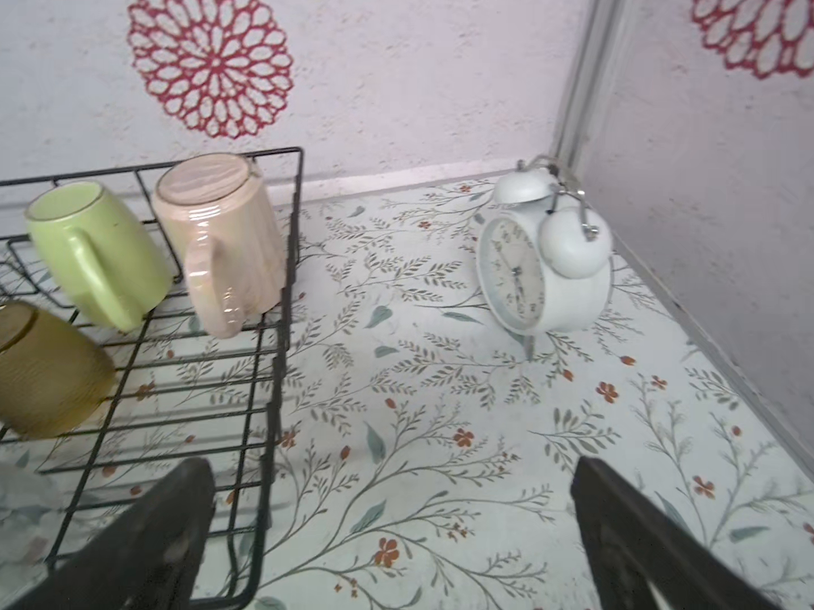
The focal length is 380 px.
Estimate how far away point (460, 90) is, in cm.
50.9
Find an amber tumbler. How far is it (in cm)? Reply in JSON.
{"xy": [37, 373], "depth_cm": 25.7}
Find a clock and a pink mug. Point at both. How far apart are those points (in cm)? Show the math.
Clock: at (544, 240), depth: about 27.2 cm
Pink mug: at (212, 205), depth: about 28.1 cm
Offset in the image plane: about 24.3 cm
Depth offset = 28.1 - 27.2 = 0.9 cm
Total distance = sqrt(offset in the image plane^2 + depth offset^2) = sqrt(24.3^2 + 0.9^2) = 24.3 cm
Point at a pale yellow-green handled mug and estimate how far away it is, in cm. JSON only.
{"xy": [98, 249], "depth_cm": 31.0}
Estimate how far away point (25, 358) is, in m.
0.251
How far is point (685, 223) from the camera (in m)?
0.416
